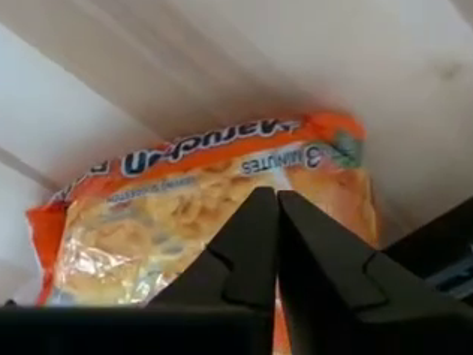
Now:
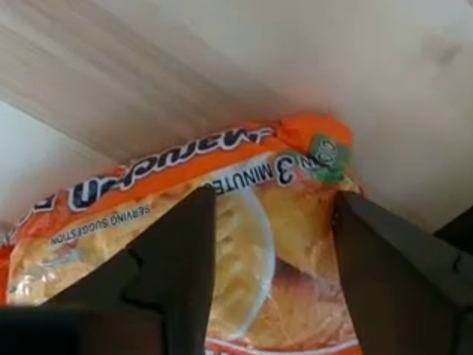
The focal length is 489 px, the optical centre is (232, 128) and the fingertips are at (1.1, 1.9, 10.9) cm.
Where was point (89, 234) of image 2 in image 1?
[141, 196]
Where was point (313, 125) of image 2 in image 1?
[337, 122]
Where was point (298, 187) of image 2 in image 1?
[323, 171]
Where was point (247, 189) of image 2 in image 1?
[279, 169]
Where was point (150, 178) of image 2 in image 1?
[196, 154]
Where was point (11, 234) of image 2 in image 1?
[67, 191]
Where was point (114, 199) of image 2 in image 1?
[163, 169]
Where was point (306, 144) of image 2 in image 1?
[330, 137]
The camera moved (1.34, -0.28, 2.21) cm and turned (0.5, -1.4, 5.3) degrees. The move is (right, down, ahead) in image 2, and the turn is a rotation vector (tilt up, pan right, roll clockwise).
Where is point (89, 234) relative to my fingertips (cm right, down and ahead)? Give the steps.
Match in image 1: (141, 196)
Lens distortion: small
Without the rotation = (141, 196) rotated by (-0.5, 1.4, -5.3) degrees = (160, 208)
Disparity in x = 160 − 89 = 71 px
Pixels from centre = 160 − 232 = -72 px
Depth = (focal length × move right − pixels from centre × move ahead) / disparity = (489 × 1.34 − (-72) × 2.21) / 71 = (655.26 − (-159.12)) / 71 = 814.38 / 71 = 11.5 cm
Right of the camera = (x − centre x) × depth / focal length = (89 − 232) × 11.5 / 489 = -3.4 cm
Down from the camera = (y − centre y) × depth / focal length = (234 − 128) × 11.5 / 489 = 2.5 cm
Offset = (right, down, depth) − fingertips = (-3.4, 2.5, 11.5) − (1.1, 1.9, 10.9) = (-4.5, 0.6, 0.6) cm
Would closing now pinch that exact spot? maybe
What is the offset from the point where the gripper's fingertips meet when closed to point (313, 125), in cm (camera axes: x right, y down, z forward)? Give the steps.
Match in image 1: (337, 122)
Lens distortion: small
Without the rotation = (337, 122) rotated by (-0.5, 1.4, -5.3) degrees = (349, 116)
Disparity in x = 349 − 313 = 36 px
Pixels from centre = 349 − 232 = 117 px
Depth = (focal length × move right − pixels from centre × move ahead) / disparity = (489 × 1.34 − 117 × 2.21) / 36 = (655.26 − 258.57) / 36 = 396.69 / 36 = 11.0 cm
Right of the camera = (x − centre x) × depth / focal length = (313 − 232) × 11.0 / 489 = 1.8 cm
Down from the camera = (y − centre y) × depth / focal length = (125 − 128) × 11.0 / 489 = -0.1 cm
Offset = (right, down, depth) − fingertips = (1.8, -0.1, 11.0) − (1.1, 1.9, 10.9) = (0.7, -2.0, 0.1) cm
Would closing now pinch that exact spot? maybe
